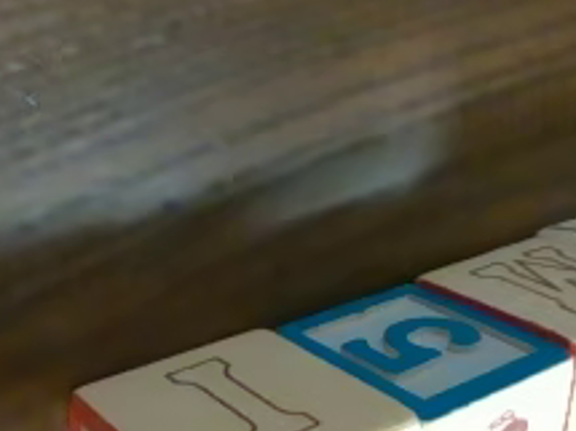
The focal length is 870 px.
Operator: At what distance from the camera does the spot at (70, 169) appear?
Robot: 3.8 in
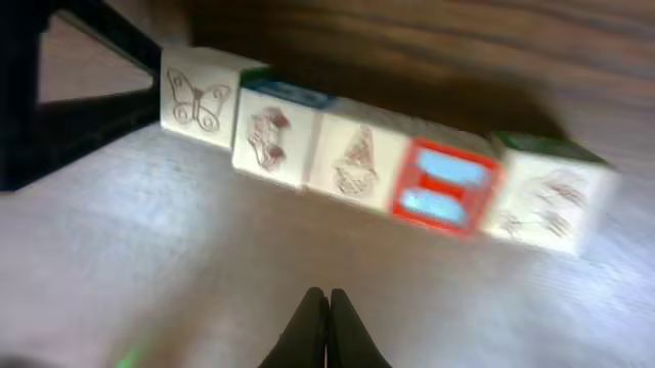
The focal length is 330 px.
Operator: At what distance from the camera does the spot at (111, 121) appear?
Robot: 4.5 in
